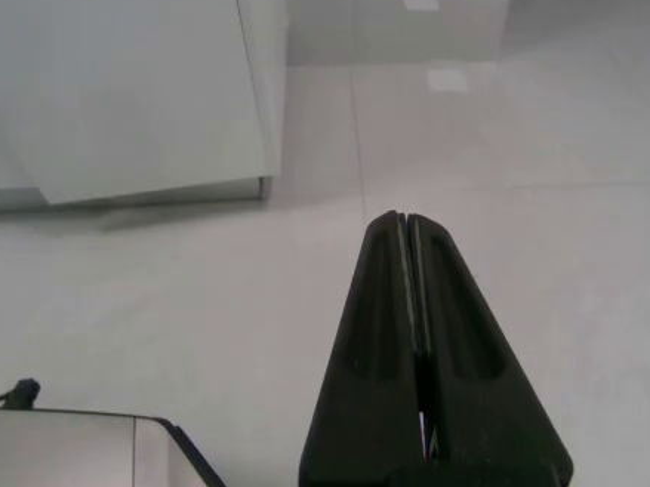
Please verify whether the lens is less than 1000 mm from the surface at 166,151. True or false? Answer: true
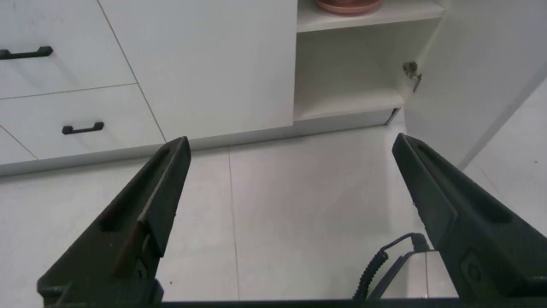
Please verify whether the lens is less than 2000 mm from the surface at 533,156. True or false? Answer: true
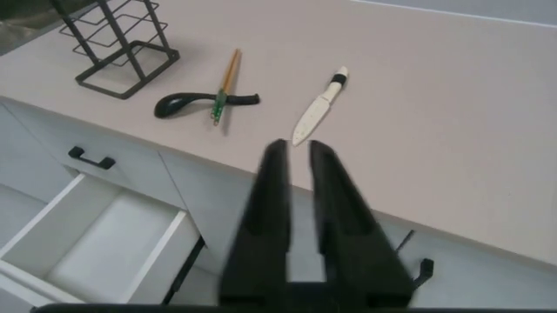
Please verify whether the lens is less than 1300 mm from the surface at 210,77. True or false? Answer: true
